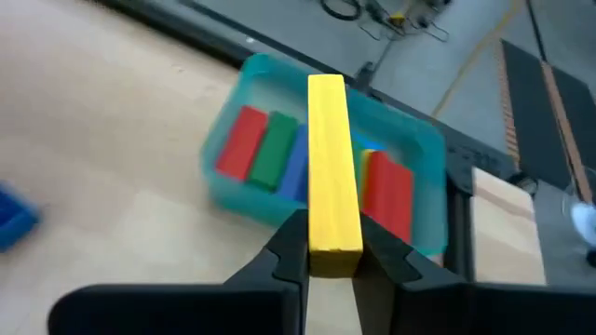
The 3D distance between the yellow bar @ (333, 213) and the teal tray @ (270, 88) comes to 8 in.
